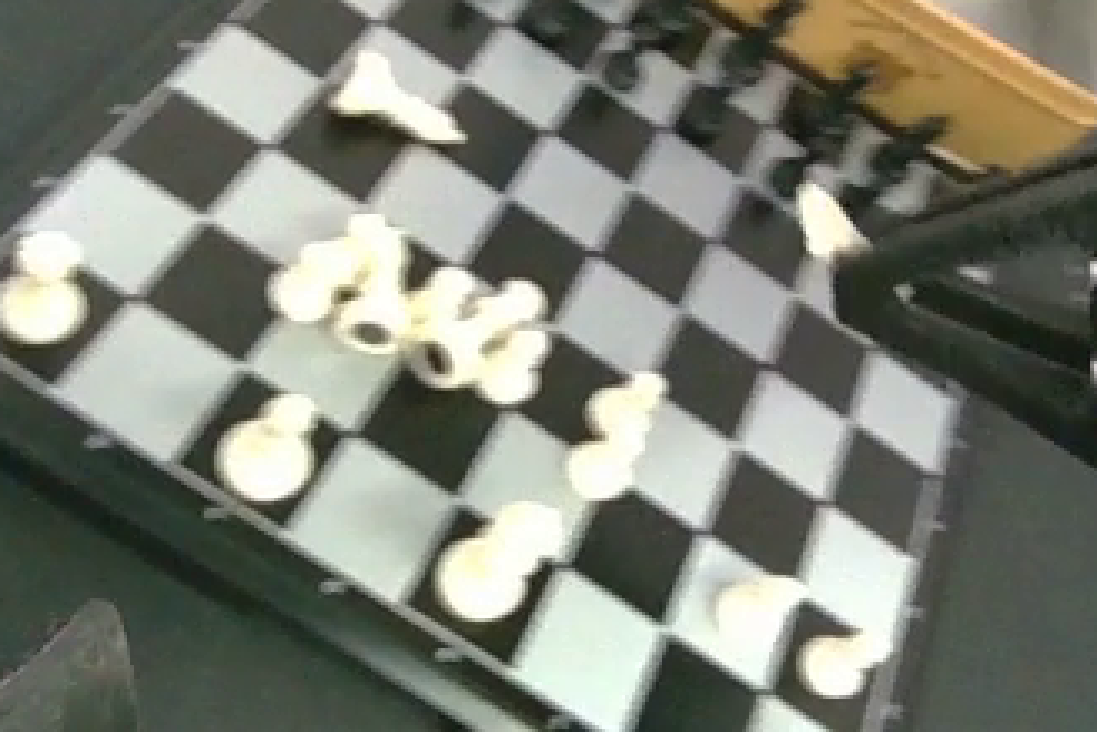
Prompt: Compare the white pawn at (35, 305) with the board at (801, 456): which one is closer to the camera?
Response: The white pawn.

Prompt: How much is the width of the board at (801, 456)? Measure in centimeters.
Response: 27.4 cm.

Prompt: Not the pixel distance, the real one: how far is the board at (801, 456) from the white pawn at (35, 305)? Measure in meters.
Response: 0.212 m.

